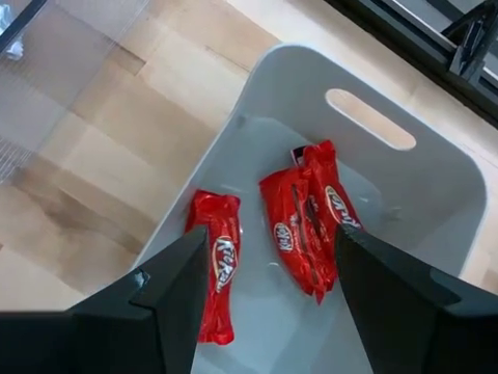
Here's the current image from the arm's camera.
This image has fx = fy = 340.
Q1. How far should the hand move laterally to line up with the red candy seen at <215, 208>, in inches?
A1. Left by 1.3 inches.

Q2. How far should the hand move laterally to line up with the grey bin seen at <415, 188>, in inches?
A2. Right by 3.5 inches.

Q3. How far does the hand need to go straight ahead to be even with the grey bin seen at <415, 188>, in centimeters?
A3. 9.5 centimeters.

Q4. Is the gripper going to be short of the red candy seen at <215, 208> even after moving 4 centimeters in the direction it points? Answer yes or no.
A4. Yes.

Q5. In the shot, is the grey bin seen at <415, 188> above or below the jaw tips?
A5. Above.

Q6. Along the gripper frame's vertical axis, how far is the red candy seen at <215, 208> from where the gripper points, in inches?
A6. Down by 1.1 inches.

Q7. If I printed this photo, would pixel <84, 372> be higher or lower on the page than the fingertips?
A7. Lower.

